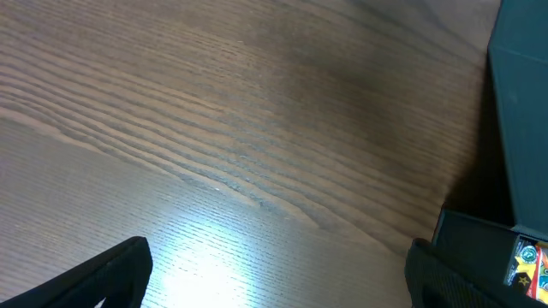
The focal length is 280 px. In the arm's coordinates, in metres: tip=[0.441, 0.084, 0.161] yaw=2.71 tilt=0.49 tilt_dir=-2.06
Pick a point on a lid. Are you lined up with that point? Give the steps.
Lid: at (518, 45)
Going straight down, the gripper lands at: (269, 196)
Error right in the image ~ 0.243 m
Error up in the image ~ 0.149 m
Image right, in the arm's axes = (cos(yaw), sin(yaw)) = (cos(2.71), sin(2.71)) = (-0.908, 0.418)
Image up, in the arm's axes = (-sin(yaw), cos(yaw)) = (-0.418, -0.908)
Move = error right * image right + error up * image up = 0.243 * (-0.908, 0.418) + 0.149 * (-0.418, -0.908) = (-0.283, -0.034) m
New position = tip + move = (0.441, 0.084) + (-0.283, -0.034) = (0.158, 0.050) m
Distance to move = sqrt((-0.283)**2 + (-0.034)**2) = 0.285 m
Lined up (within 0.02 m)? 0.285 >= 0.02, so no
